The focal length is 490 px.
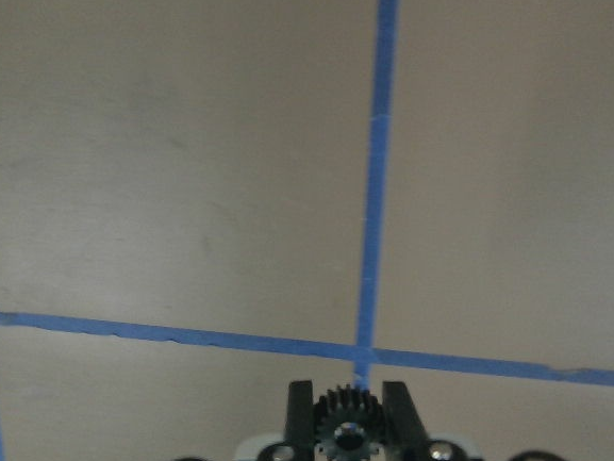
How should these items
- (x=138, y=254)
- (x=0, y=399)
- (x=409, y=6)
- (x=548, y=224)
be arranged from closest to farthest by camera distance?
(x=409, y=6) < (x=548, y=224) < (x=138, y=254) < (x=0, y=399)

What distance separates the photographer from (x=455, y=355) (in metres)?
0.288

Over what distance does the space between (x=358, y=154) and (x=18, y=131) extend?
7.45 inches

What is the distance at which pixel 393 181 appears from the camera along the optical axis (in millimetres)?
266

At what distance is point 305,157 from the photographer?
26.7cm

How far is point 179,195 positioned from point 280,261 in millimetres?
68

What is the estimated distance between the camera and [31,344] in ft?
1.020

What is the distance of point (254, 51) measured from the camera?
0.256 meters

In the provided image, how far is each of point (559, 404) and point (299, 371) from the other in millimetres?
155

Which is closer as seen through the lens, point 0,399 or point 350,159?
point 350,159

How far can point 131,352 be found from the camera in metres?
0.306

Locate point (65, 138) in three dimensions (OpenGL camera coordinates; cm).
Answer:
(-13.4, 5.1, -27.6)

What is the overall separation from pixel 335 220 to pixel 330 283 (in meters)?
0.037

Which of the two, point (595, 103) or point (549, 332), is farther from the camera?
point (549, 332)

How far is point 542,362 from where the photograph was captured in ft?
0.936

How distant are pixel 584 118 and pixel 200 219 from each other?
0.210m

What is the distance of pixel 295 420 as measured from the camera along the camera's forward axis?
0.129 metres

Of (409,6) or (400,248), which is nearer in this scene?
(409,6)

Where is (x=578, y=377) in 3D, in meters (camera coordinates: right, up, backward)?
(0.158, -0.086, -0.286)

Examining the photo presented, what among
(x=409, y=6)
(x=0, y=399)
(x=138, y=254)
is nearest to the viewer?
(x=409, y=6)

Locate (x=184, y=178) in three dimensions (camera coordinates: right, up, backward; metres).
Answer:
(-0.068, 0.029, -0.276)

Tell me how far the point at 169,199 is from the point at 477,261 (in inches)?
6.89

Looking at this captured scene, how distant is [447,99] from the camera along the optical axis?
0.832 ft
